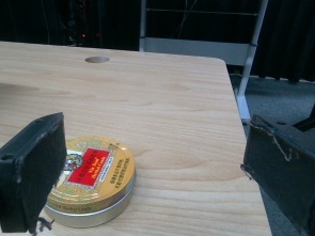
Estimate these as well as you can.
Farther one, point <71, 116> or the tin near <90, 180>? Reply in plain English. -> Point <71, 116>.
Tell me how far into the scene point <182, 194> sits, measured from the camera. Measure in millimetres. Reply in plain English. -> It's roughly 177 millimetres from the lens.
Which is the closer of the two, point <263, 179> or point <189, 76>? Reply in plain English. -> Point <263, 179>, I think.
